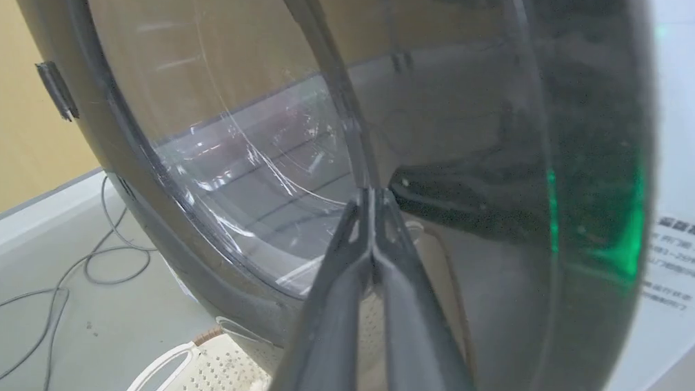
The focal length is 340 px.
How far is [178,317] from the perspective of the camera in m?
0.684

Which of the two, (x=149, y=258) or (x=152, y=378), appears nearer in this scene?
(x=152, y=378)

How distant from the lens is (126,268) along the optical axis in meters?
0.792

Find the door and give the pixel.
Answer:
(587, 142)

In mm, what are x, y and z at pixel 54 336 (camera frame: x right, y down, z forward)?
(-571, 274, 667)

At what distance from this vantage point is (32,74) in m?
0.790

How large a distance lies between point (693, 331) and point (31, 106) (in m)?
1.178

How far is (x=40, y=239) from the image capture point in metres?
0.889

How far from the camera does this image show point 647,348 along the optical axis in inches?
6.38

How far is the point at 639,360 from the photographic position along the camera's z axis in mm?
167

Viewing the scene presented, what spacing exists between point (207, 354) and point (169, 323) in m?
0.245

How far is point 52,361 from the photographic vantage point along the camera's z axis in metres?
0.627

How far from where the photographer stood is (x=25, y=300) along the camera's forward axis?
739 millimetres

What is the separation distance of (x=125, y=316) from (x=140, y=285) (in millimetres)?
77

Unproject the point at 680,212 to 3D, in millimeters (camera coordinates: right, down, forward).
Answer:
(134, 7, 125)

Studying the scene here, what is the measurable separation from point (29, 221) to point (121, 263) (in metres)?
0.338

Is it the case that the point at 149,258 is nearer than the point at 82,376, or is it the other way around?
the point at 82,376
